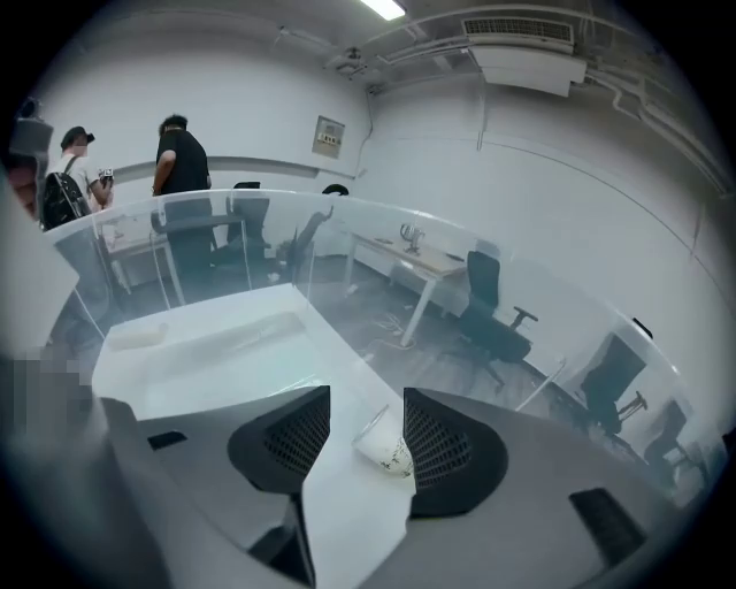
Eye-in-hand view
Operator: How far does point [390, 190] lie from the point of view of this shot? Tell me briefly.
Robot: Estimated at 2.24 metres.
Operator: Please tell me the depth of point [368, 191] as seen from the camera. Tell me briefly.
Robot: Around 2.50 metres.
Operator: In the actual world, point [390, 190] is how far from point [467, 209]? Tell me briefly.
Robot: Roughly 1.13 metres.
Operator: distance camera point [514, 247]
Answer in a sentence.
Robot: I'd estimate 1.44 metres.
